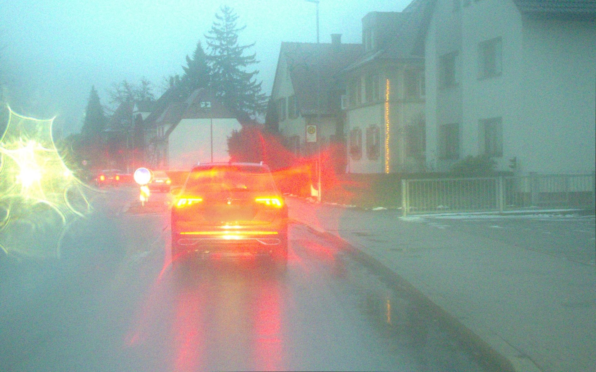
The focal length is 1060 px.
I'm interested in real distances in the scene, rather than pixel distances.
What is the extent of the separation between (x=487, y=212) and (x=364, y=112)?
2960 centimetres

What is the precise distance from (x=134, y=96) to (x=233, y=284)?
24.3 metres

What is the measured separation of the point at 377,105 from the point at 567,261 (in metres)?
39.8

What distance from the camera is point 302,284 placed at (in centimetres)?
1435

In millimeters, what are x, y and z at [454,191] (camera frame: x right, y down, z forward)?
(5213, 311, 35003)

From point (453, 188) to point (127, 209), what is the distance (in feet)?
39.7

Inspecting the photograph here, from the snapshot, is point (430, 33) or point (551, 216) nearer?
point (551, 216)

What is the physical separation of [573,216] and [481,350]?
21.9 meters

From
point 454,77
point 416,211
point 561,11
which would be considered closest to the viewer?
point 416,211

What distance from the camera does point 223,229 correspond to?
15468 millimetres

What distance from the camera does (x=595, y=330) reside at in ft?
30.5

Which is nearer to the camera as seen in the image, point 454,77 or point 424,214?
point 424,214

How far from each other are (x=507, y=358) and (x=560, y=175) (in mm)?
28069

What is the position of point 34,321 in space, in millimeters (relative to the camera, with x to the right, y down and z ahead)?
(-2597, 1377, 10580)

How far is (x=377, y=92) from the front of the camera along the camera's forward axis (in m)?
54.7

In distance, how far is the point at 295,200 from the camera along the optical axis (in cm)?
1556

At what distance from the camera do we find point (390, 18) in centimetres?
5444

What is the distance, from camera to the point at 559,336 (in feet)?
29.4

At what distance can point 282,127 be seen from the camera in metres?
75.1

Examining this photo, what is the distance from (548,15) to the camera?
34.5 m

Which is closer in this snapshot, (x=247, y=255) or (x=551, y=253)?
(x=247, y=255)

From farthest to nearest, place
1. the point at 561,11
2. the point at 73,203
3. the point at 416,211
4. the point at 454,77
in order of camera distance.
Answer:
the point at 454,77 → the point at 73,203 → the point at 561,11 → the point at 416,211

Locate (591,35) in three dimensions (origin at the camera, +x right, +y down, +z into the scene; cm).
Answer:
(981, -486, 3529)
